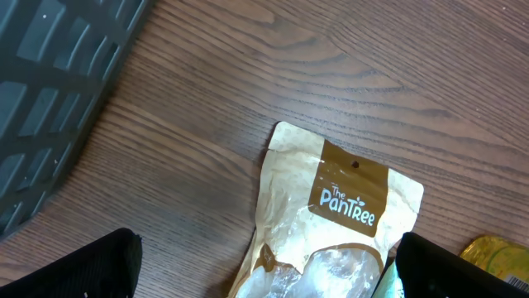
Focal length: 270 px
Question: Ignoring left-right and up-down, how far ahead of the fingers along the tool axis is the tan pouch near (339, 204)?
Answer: about 10.4 centimetres

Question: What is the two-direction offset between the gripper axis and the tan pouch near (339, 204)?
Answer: 6.0 centimetres to the right / 6.2 centimetres down

